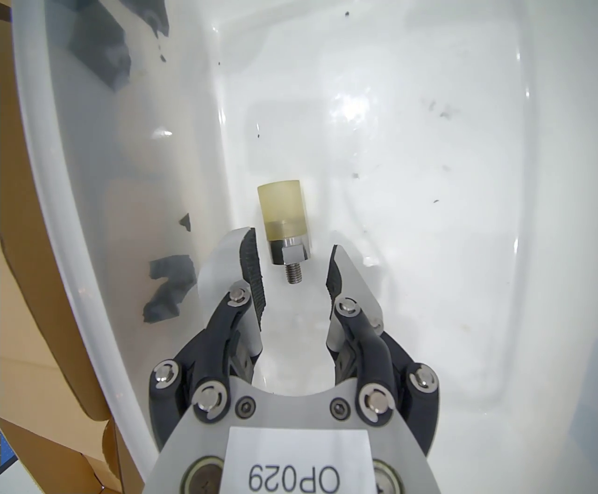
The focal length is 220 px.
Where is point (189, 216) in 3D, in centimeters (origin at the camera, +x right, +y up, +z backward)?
(-5.8, 2.0, -13.1)

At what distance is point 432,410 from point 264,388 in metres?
0.147

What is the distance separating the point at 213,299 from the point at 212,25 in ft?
0.532

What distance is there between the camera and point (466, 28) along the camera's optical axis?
0.103m

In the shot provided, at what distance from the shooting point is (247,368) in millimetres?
86

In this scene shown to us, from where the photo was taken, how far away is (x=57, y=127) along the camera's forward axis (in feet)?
0.226

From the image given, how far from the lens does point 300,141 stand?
5.22 inches

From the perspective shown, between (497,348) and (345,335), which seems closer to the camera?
(345,335)

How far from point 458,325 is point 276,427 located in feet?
0.445

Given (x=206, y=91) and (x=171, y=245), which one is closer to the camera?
(x=171, y=245)

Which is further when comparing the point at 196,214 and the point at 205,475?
the point at 196,214

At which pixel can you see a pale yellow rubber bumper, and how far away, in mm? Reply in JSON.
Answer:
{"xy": [282, 211], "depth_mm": 116}

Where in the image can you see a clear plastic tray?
(468,233)

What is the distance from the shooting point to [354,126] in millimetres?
125

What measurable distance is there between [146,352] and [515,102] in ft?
0.721

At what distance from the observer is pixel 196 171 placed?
0.138 meters

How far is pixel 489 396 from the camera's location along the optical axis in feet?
0.463

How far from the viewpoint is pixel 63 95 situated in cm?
7.1

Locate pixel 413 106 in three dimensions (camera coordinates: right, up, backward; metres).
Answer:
(0.068, 0.078, -0.117)
